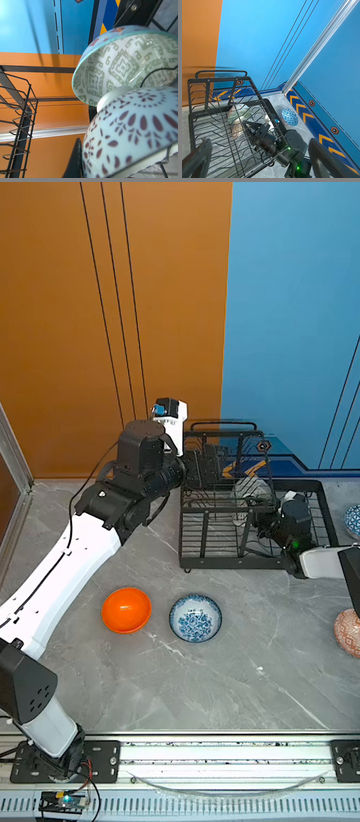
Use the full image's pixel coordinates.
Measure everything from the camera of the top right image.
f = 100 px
How far does the hand need to go straight ahead to be even with the dark-lattice bowl at [236, 131]? Reply in plain English. Ignoring sideways offset, the dark-lattice bowl at [236, 131] is ahead of the fingertips along the tool axis by 22.3 cm.
What's the sideways correction so the jaws line up with the dark-lattice bowl at [236, 131]? Reply in plain English. The lateral offset of the dark-lattice bowl at [236, 131] from the gripper fingertips is 9.3 cm left.
